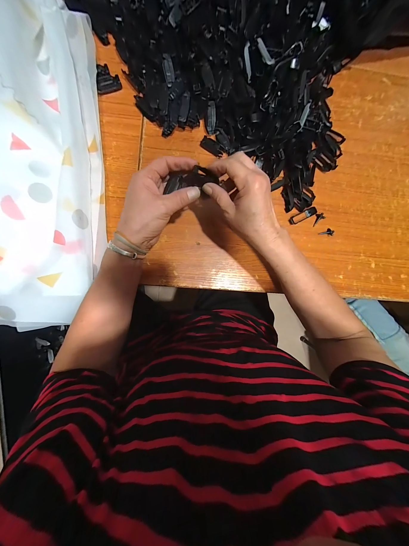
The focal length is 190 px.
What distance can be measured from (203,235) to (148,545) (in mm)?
351

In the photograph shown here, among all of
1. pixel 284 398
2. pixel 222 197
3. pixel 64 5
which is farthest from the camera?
pixel 64 5

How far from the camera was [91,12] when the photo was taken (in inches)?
13.32

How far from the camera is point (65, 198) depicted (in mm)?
299

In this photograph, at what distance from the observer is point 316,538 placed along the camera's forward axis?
117 millimetres

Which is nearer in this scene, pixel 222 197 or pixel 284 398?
pixel 284 398

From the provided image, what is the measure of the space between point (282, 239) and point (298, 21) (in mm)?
424

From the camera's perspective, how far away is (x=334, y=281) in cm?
38.8

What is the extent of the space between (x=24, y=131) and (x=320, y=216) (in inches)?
20.91

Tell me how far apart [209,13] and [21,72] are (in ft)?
1.041

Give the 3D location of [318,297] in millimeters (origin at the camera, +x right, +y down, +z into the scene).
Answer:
(169, 36, 280)

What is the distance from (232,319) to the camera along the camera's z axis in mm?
434

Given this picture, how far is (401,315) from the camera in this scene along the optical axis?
0.644 meters

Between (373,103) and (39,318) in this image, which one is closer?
(39,318)

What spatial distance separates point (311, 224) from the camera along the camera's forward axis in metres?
0.387

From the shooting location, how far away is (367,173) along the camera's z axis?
1.311 feet

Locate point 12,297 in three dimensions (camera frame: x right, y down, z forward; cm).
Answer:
(-30.8, 3.9, 30.2)

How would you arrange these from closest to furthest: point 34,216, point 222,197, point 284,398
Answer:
point 284,398
point 222,197
point 34,216

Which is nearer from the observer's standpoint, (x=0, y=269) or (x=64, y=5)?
(x=0, y=269)

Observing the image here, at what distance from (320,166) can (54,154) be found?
1.631 feet

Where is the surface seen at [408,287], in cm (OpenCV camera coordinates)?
(43.1, 3.0, 39.6)

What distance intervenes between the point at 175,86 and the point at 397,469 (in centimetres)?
54.8

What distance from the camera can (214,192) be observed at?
10.71 inches
